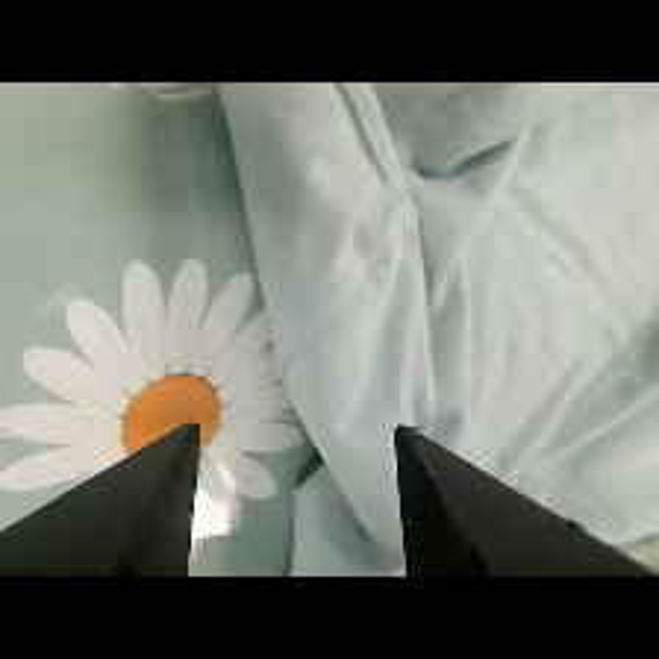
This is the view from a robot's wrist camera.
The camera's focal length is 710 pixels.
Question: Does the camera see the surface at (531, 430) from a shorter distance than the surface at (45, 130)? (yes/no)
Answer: No

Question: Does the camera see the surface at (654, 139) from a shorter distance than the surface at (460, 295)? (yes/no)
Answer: No

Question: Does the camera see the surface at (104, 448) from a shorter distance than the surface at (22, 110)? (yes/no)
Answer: No

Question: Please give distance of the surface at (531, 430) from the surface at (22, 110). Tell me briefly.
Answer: About 307 millimeters apart.

